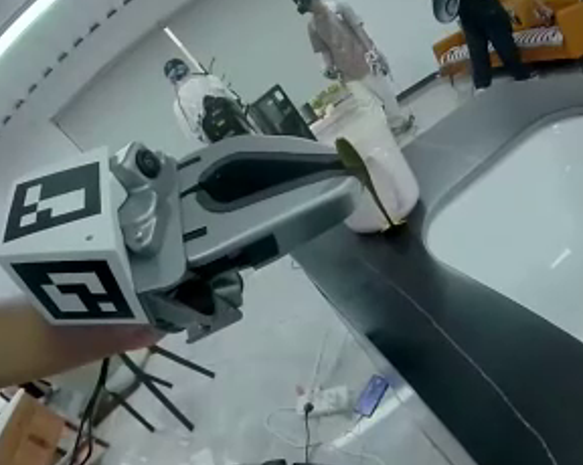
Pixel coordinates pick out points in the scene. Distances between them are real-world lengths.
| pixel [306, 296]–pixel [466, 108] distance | 135 centimeters |
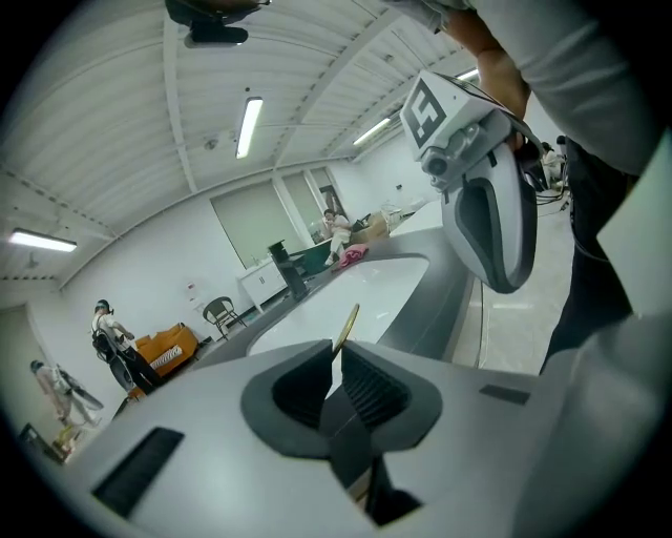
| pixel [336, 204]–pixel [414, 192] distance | 240 centimeters |
